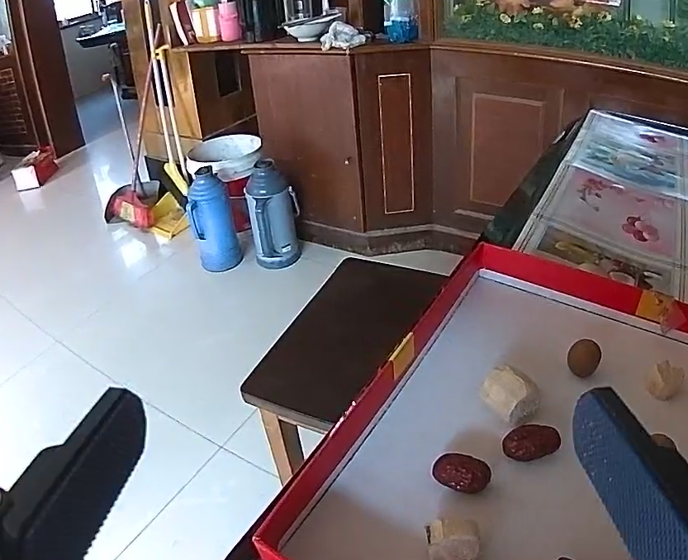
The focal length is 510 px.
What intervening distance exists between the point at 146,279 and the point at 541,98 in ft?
4.779

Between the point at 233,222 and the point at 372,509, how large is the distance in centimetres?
156.6

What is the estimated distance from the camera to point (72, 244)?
6.622ft

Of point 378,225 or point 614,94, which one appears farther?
point 378,225

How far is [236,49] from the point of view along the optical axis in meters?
1.539

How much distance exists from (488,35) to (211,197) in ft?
3.302

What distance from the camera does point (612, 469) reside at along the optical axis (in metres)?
0.084

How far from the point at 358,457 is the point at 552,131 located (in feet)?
4.417

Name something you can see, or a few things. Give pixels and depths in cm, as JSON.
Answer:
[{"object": "dark stool", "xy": [339, 333], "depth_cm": 72.9}, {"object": "dates", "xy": [460, 471], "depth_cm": 22.1}]

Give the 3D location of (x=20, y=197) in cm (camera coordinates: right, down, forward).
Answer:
(-192.1, -45.8, 254.2)

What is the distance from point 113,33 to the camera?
3.194 metres

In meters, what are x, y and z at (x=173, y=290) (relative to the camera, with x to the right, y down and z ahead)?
(-0.586, 0.041, 1.688)

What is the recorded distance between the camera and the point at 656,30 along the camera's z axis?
1.083 meters

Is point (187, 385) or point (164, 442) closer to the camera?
point (164, 442)

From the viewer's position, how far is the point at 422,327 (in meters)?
0.294

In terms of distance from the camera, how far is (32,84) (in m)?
2.756

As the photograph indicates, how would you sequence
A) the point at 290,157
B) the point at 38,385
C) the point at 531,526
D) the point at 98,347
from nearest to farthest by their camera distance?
the point at 531,526, the point at 38,385, the point at 98,347, the point at 290,157

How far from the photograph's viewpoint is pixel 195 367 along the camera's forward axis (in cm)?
138.8
